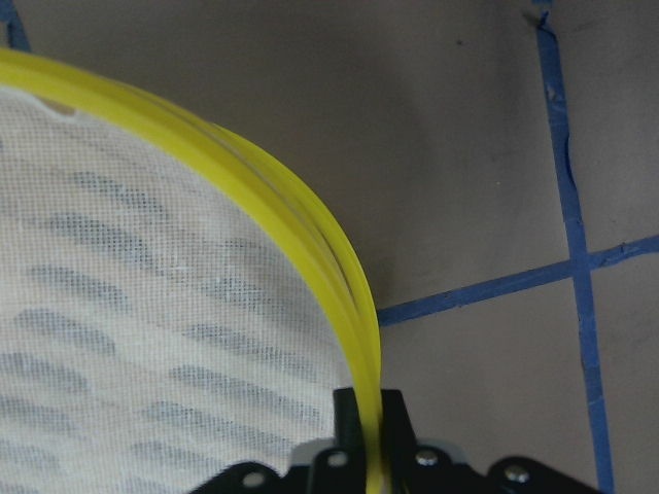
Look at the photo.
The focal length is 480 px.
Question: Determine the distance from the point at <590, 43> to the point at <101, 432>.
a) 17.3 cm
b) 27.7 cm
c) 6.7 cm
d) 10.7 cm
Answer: b

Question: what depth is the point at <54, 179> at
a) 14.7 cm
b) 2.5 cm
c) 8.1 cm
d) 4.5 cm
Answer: a

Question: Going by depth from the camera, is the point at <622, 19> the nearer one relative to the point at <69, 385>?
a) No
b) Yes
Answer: a

